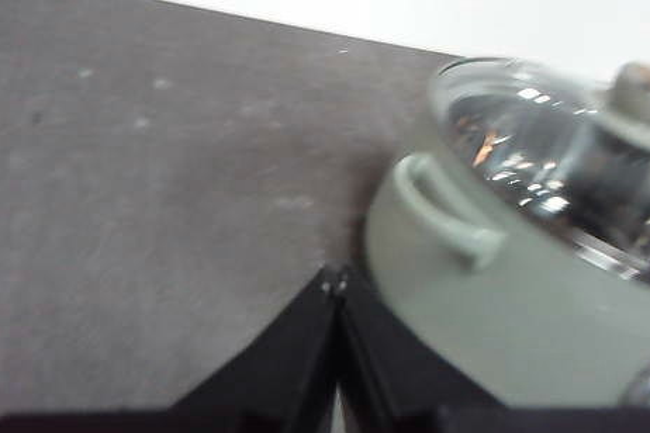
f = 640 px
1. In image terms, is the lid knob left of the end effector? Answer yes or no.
no
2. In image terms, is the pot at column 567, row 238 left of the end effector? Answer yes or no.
no
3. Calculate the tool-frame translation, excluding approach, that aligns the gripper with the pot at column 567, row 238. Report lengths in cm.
The in-plane displacement from the gripper axis to the pot at column 567, row 238 amounts to 11.2 cm to the right and 7.2 cm down.
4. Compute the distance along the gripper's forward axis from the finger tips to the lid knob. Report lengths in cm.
Ignoring sideways offset, the lid knob is ahead of the fingertips along the tool axis by 23.1 cm.
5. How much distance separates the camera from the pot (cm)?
The depth at the pot is 30.8 cm.
